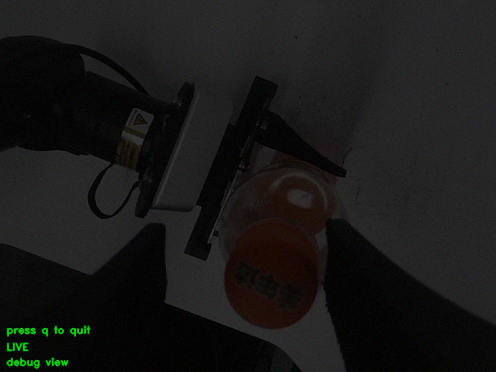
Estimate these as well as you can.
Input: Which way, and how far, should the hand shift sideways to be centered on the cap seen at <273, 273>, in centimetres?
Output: 0.8 right
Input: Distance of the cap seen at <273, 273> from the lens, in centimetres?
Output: 11.1
